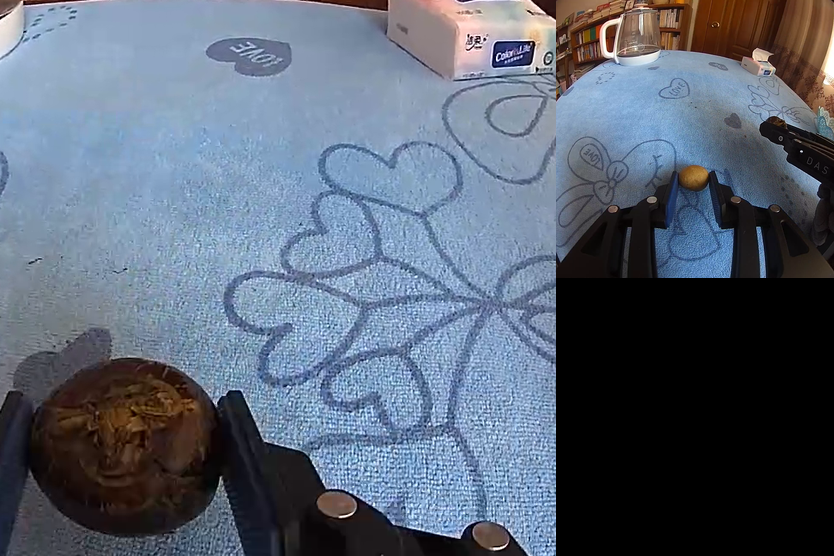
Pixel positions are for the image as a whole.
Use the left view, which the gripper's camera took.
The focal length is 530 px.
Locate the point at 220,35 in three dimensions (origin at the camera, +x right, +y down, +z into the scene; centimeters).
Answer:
(-3.7, -19.1, 38.7)

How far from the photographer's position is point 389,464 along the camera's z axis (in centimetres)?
15.0

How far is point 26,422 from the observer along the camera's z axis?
0.342ft

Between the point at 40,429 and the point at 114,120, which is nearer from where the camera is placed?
the point at 40,429

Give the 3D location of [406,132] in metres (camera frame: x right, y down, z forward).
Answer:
(0.076, -0.080, 0.286)

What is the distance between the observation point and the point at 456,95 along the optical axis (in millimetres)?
328

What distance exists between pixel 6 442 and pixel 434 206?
20.7cm

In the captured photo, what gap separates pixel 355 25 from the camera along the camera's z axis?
1.370ft

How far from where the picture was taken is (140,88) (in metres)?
0.312

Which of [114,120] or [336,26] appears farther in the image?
[336,26]

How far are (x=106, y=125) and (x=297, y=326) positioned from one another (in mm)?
172

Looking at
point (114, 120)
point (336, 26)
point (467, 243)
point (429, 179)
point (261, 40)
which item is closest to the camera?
point (467, 243)

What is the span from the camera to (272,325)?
18.6cm

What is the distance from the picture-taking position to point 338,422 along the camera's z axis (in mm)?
160

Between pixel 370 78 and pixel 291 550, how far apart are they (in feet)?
1.051

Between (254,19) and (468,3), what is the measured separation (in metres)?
0.184

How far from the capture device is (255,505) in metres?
0.088
